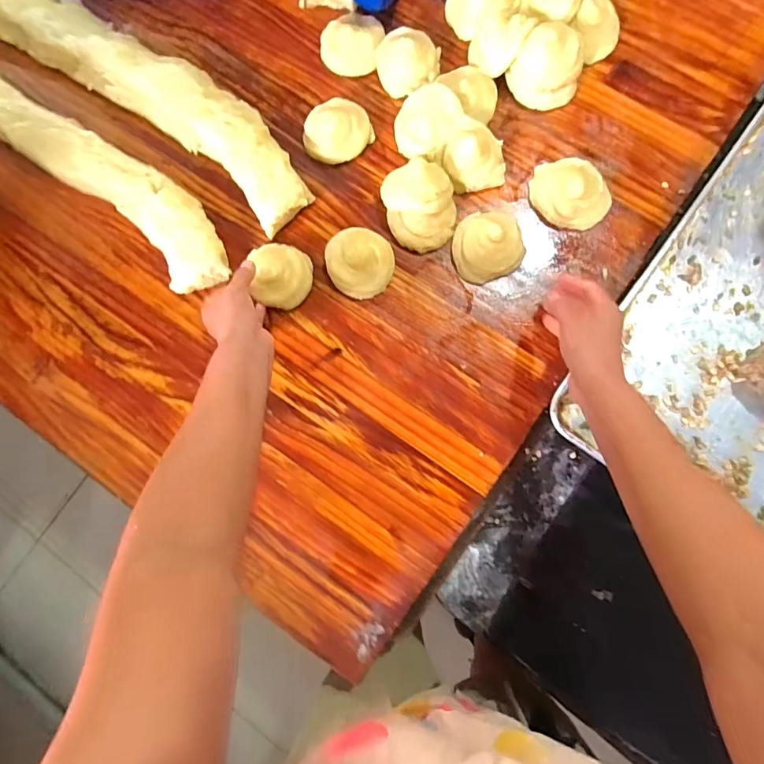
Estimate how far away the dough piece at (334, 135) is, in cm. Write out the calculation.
Edges: (302, 134), (374, 134)
Physical size: about 9.0 cm
Apparent size = 374 - 302 = 72 px
Focal length: about 450 px
Depth = focal length * physical size / apparent size = 450 * 9.0 / 72 = 56.2 cm
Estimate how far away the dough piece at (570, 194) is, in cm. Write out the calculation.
Edges: (528, 195), (611, 195)
Physical size: about 9.8 cm
Apparent size = 611 - 528 = 83 px
Depth = focal length * physical size / apparent size = 450 * 9.8 / 83 = 53.1 cm
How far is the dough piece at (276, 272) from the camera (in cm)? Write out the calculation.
Edges: (279, 243), (279, 309)
Physical size: about 8.0 cm
Apparent size = 309 - 243 = 66 px
Depth = focal length * physical size / apparent size = 450 * 8.0 / 66 = 54.5 cm
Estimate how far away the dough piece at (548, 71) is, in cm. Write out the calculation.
Edges: (544, 21), (544, 111)
Physical size: about 10.6 cm
Apparent size = 111 - 21 = 90 px
Depth = focal length * physical size / apparent size = 450 * 10.6 / 90 = 53.0 cm
